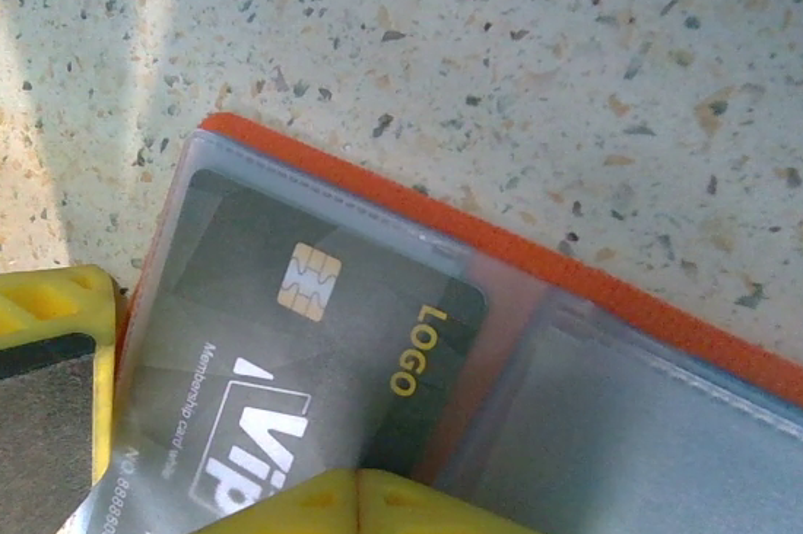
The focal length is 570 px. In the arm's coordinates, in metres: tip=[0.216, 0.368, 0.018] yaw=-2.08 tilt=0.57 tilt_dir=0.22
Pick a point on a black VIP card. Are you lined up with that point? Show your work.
Black VIP card: at (305, 347)
Spot straight below the gripper: (368, 490)
Error right in the image: about -0.011 m
Error up in the image: about 0.024 m
Image right, in the arm's axes = (cos(yaw), sin(yaw)) = (cos(-2.08), sin(-2.08)) = (-0.487, -0.873)
Image up, in the arm's axes = (-sin(yaw), cos(yaw)) = (0.873, -0.487)
Move = error right * image right + error up * image up = -0.011 * (-0.487, -0.873) + 0.024 * (0.873, -0.487) = (0.026, -0.002) m
Target = tip + move = (0.216, 0.368) + (0.026, -0.002) = (0.242, 0.366) m
Distance to move = sqrt(0.026^2 + (-0.002)^2) = 0.026 m
Lined up (within 0.02 m)? 0.026 >= 0.02, so no
